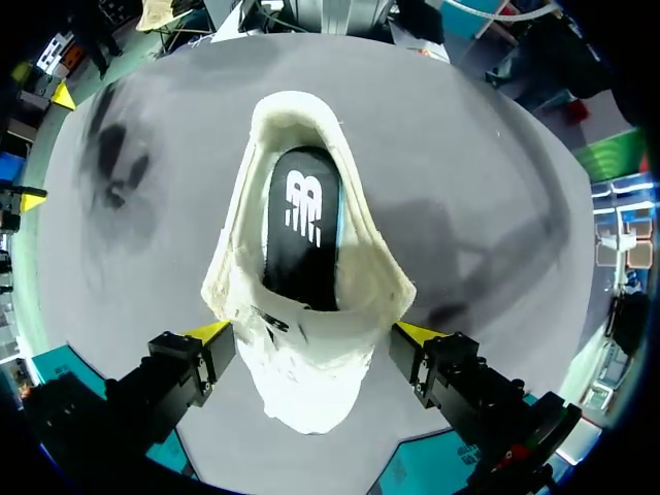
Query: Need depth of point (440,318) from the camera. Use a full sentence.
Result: Point (440,318) sits 21.6 centimetres from the camera.
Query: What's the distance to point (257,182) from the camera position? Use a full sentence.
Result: Point (257,182) appears at a camera distance of 13.8 centimetres.
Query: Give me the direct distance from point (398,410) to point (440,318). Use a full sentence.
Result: In the real scene, point (398,410) and point (440,318) are separated by 13.8 centimetres, point to point.
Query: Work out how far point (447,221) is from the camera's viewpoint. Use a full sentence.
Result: From the viewpoint of this photo, point (447,221) is 21.6 centimetres away.
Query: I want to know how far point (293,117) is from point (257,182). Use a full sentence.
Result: Taking depth into account, point (293,117) and point (257,182) are 5.2 centimetres apart.
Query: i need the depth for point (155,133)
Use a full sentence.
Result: Point (155,133) has a depth from the camera of 20.1 centimetres.
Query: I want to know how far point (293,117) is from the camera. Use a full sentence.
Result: The z-distance from the camera to point (293,117) is 10.5 centimetres.
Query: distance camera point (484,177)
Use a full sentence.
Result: The camera sees point (484,177) at a depth of 21.8 centimetres.
